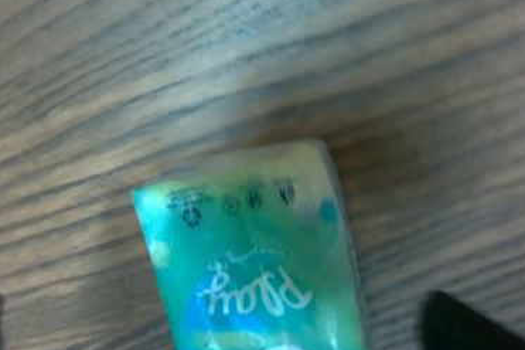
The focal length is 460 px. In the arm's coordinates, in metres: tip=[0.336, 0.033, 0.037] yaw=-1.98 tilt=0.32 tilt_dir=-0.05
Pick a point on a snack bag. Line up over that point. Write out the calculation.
Snack bag: at (242, 218)
Going straight down, the gripper lands at: (219, 312)
Error right in the picture ≈ 0.005 m
Error up in the picture ≈ 0.022 m
Picture right, in the arm's axes = (cos(yaw), sin(yaw)) = (cos(-1.98), sin(-1.98)) = (-0.398, -0.917)
Picture up, in the arm's axes = (-sin(yaw), cos(yaw)) = (0.917, -0.398)
Move = error right × picture right + error up × picture up = 0.005 × (-0.398, -0.917) + 0.022 × (0.917, -0.398) = (0.018, -0.013) m
New position = tip + move = (0.336, 0.033) + (0.018, -0.013) = (0.354, 0.020) m
Distance to move = √(0.018² + (-0.013)²) = 0.022 m
Lined up to begin with (within 0.02 m)? 0.022 ≥ 0.02, so no
